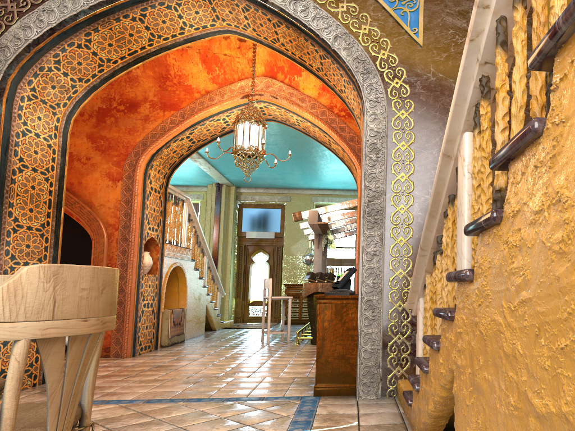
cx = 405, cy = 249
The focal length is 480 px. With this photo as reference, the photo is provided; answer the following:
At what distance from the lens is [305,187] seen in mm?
15637

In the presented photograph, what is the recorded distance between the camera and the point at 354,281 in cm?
1598

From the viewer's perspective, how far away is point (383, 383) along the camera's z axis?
194 inches

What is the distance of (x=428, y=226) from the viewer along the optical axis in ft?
10.6

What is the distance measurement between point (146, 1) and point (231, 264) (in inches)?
431

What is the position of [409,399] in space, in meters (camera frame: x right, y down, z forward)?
(0.07, 1.19, 3.81)

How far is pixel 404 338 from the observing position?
196 inches

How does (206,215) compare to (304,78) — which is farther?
(206,215)

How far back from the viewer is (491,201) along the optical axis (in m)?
2.15

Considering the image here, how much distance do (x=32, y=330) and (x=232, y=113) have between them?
311 inches

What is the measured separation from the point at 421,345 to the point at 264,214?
43.0ft

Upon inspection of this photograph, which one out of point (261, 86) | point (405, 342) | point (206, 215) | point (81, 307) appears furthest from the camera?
point (206, 215)

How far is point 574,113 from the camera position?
112 cm

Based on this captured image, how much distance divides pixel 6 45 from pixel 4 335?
499 centimetres

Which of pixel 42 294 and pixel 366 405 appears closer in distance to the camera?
pixel 42 294

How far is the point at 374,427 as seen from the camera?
3825 mm

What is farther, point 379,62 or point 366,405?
point 379,62

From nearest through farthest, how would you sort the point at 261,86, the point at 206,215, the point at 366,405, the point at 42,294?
1. the point at 42,294
2. the point at 366,405
3. the point at 261,86
4. the point at 206,215

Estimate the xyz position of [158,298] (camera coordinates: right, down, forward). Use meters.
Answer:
(-4.45, 0.90, 8.75)

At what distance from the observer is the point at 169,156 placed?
337 inches

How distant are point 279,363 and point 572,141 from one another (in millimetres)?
6621

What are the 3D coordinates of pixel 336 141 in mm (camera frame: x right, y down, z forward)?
(-1194, -1891, 8322)

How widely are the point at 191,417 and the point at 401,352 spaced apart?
6.65ft
